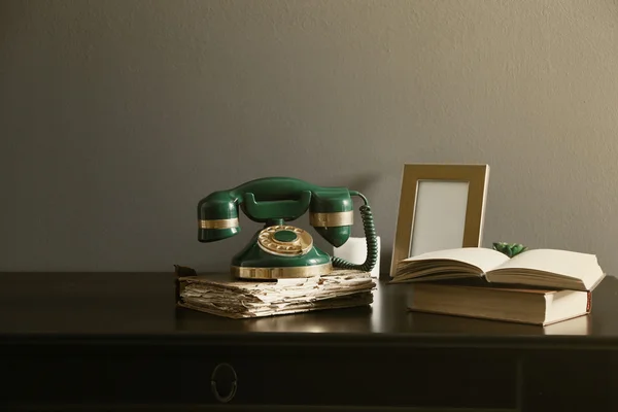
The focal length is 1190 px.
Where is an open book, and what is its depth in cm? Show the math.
Pixel: (505, 268)
Edge pixels: (398, 264), (602, 270)
Size in the image = √((602 - 398)² + (270 - 264)²) = 204 px
Real size ≈ 25.7 cm
Distance from the camera = focal length × real size / size in the image = 1190 × 25.7 / 204 = 149.9 cm
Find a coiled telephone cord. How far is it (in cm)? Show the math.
Pixel: (369, 239)
Edge pixels: (358, 270), (366, 198)
Size in the image = √((366 - 358)² + (270 - 198)²) = 72 px
Real size ≈ 10.2 cm
Distance from the camera = focal length × real size / size in the image = 1190 × 10.2 / 72 = 168.6 cm
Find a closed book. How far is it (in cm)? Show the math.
Pixel: (502, 303)
Edge pixels: (413, 299), (590, 307)
Size in the image = √((590 - 413)² + (307 - 299)²) = 177 px
Real size ≈ 22.1 cm
Distance from the camera = focal length × real size / size in the image = 1190 × 22.1 / 177 = 148.6 cm
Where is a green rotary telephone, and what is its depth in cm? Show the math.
Pixel: (280, 235)
Edge pixels: (198, 218), (375, 235)
Size in the image = √((375 - 198)² + (235 - 218)²) = 178 px
Real size ≈ 24.3 cm
Distance from the camera = focal length × real size / size in the image = 1190 × 24.3 / 178 = 162.5 cm
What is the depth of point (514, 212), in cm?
187.9
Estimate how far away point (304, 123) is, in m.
1.892
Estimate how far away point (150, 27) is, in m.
1.893
